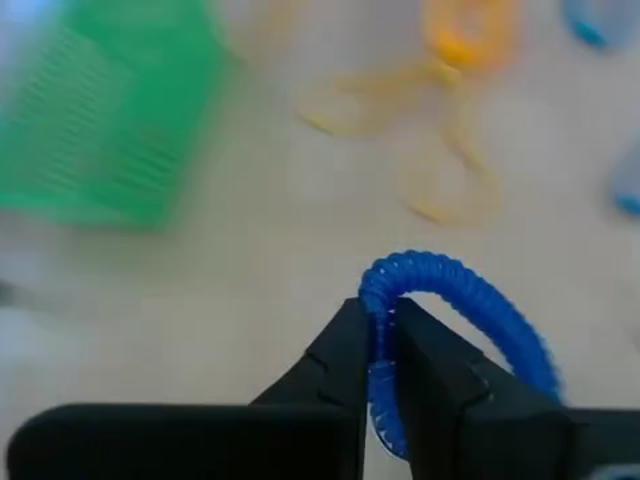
quick check: the spot at pixel column 210, row 354 or the spot at pixel column 523, row 240 closer to cam?
Answer:
the spot at pixel column 523, row 240
which one closer to camera, the spot at pixel column 303, row 175 or the spot at pixel column 524, row 387?
Answer:
the spot at pixel column 524, row 387
Out of the spot at pixel column 71, row 312 and the spot at pixel column 206, row 402, which one is the farther away?
Answer:
the spot at pixel column 71, row 312
please estimate depth for the spot at pixel column 590, row 376
Give it in cm. Say it as you would aloud.
Answer:
thirteen centimetres
